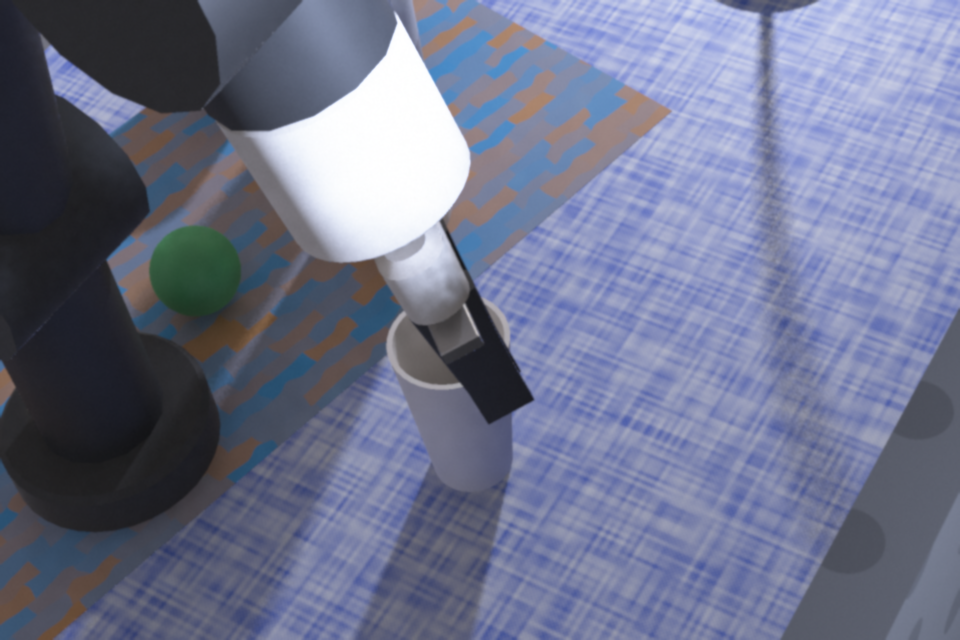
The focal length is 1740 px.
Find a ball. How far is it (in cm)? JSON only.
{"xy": [195, 270], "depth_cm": 105.7}
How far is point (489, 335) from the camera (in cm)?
67.3
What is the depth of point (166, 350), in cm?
103.8
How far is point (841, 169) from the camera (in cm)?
111.4
